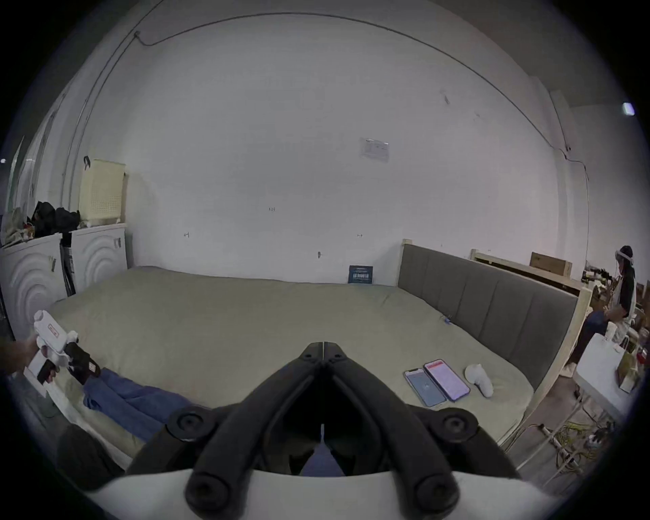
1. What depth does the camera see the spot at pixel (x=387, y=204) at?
roughly 129.6 cm
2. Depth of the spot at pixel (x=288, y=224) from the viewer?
roughly 123.4 cm
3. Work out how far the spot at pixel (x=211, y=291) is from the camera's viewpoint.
roughly 89.4 cm
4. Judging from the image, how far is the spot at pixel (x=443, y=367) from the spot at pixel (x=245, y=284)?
roughly 107.3 cm
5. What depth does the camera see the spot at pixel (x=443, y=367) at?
roughly 46.4 cm
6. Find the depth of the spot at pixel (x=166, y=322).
roughly 53.3 cm
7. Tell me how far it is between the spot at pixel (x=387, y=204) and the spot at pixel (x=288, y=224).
roughly 71.1 cm
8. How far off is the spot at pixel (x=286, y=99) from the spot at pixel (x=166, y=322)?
roughly 149.8 cm
